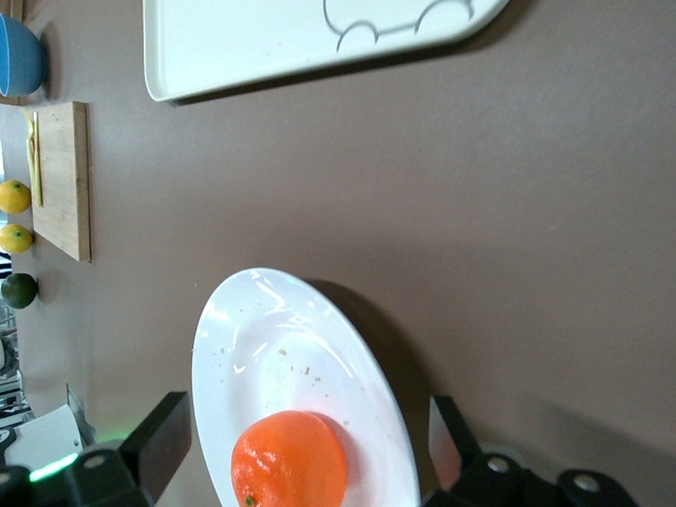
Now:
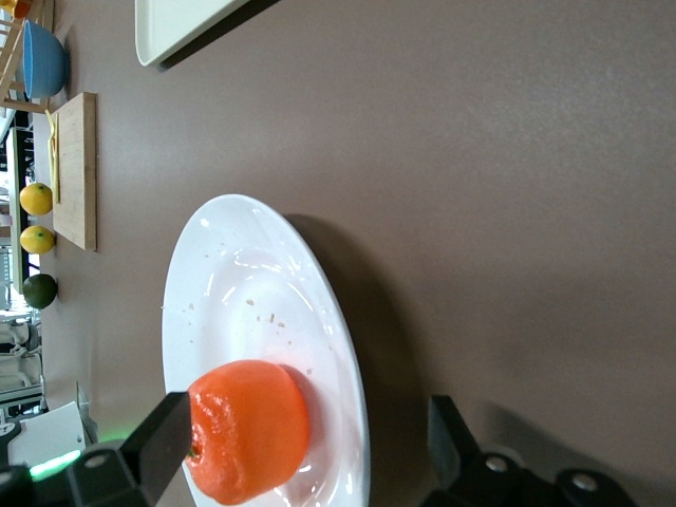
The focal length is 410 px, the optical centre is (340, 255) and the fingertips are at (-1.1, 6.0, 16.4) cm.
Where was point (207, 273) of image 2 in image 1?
[240, 324]
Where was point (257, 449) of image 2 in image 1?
[310, 499]
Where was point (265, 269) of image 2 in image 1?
[300, 328]
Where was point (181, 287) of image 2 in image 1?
[212, 333]
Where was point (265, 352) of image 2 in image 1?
[301, 400]
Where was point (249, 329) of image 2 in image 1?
[282, 376]
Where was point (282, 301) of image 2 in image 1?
[318, 358]
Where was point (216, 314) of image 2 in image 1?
[247, 359]
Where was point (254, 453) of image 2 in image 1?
[307, 502]
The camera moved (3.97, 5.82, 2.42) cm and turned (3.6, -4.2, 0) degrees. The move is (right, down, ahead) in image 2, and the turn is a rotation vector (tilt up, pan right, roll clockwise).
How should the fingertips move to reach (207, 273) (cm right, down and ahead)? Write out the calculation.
Match in image 1: (240, 324)
Lens distortion: small
Without the rotation = (240, 324) rotated by (-3.6, 4.2, 0) degrees = (270, 350)
Disparity in y = 350 - 273 = 77 px
Pixels from centre = 350 - 255 = 95 px
Depth = (focal length · move down - pixels from centre · move ahead) / disparity = (410 · 5.82 - 95 · 2.42) / 77 = (2386.2 - 229.9) / 77 = 2156.3 / 77 = 28.0 cm
Right of the camera = (x - centre x) · depth / focal length = (207 - 340) · 28.0 / 410 = -9.1 cm
Down from the camera = (y - centre y) · depth / focal length = (273 - 255) · 28.0 / 410 = 1.2 cm
Offset = (right, down, depth) - fingertips = (-9.1, 1.2, 28.0) - (-1.1, 6.0, 16.4) = (-8.0, -4.8, 11.6) cm
Would closing now pinch that exact spot? no
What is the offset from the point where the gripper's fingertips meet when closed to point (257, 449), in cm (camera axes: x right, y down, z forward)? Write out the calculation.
Match in image 1: (310, 499)
Lens distortion: small
Without the rotation = (310, 499) rotated by (-3.6, 4.2, 0) degrees = (340, 535)
Disparity in y = 535 - 449 = 86 px
Pixels from centre = 535 - 255 = 280 px
Depth = (focal length · move down - pixels from centre · move ahead) / disparity = (410 · 5.82 - 280 · 2.42) / 86 = (2386.2 - 677.6) / 86 = 1708.6 / 86 = 19.9 cm
Right of the camera = (x - centre x) · depth / focal length = (257 - 340) · 19.9 / 410 = -4.0 cm
Down from the camera = (y - centre y) · depth / focal length = (449 - 255) · 19.9 / 410 = 9.4 cm
Offset = (right, down, depth) - fingertips = (-4.0, 9.4, 19.9) - (-1.1, 6.0, 16.4) = (-2.9, 3.4, 3.5) cm
Would closing now pinch that exact spot? no
